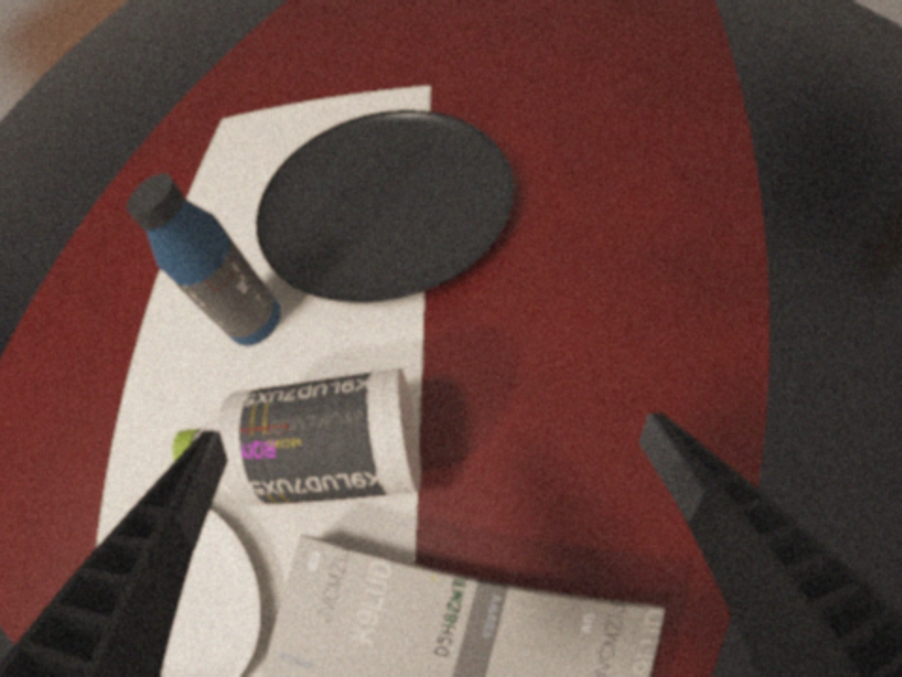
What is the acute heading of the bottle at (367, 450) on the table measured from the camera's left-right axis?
8°
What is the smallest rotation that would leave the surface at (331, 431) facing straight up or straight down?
10°
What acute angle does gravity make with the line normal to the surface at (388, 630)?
0°
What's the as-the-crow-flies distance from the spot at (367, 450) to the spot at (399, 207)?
21.5 centimetres
